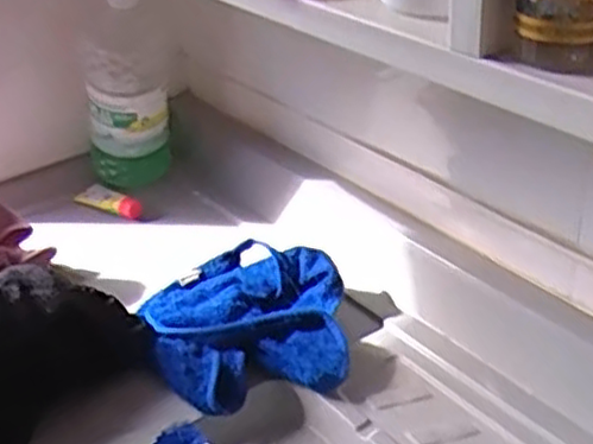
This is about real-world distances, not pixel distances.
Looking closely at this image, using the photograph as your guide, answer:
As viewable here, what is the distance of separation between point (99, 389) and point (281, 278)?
191mm

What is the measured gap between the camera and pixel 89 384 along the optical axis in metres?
0.734

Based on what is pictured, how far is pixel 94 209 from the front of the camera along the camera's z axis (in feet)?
3.368

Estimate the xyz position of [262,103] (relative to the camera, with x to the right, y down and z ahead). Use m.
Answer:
(-0.053, -0.183, 1.276)

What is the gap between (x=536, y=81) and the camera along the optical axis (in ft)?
1.089

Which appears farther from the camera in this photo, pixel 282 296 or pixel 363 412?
pixel 282 296

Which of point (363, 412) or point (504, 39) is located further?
point (363, 412)

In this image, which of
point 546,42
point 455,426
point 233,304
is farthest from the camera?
point 233,304

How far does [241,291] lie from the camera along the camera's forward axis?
78.8 centimetres

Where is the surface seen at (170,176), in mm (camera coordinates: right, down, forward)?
(-163, -60, 1084)

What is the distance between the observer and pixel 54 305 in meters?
0.711

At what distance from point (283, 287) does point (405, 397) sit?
0.528 feet

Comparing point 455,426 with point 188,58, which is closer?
point 455,426

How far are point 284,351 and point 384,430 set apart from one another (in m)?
0.110

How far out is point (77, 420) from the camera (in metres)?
0.722

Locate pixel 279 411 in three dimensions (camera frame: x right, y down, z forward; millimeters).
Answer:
(-14, 161, 708)

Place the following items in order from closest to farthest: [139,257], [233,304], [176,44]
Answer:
[233,304]
[139,257]
[176,44]

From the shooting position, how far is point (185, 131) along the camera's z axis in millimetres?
1100

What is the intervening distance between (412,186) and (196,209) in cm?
30.2

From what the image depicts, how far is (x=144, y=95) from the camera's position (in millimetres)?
973

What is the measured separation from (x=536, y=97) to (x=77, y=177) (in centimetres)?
85.6

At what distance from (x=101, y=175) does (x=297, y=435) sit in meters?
0.504

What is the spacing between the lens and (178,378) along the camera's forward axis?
0.714 m
